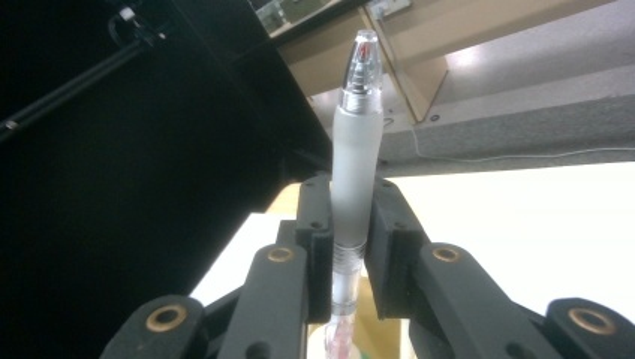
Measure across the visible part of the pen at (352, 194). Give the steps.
Real size ~ 1.0 cm
Edge pixels: (331, 193), (371, 195)
Apparent size = sqrt((371 - 331)**2 + (195 - 193)**2) = 40 px
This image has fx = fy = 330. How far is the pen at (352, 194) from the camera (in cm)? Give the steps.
Distance = focal length * real size / apparent size = 330 * 1.0 / 40 = 8.2 cm
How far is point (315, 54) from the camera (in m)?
1.788
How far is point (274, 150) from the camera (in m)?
1.532
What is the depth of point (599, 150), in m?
1.143
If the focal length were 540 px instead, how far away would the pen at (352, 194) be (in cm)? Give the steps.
Distance = focal length * real size / apparent size = 540 * 1.0 / 40 = 13.5 cm
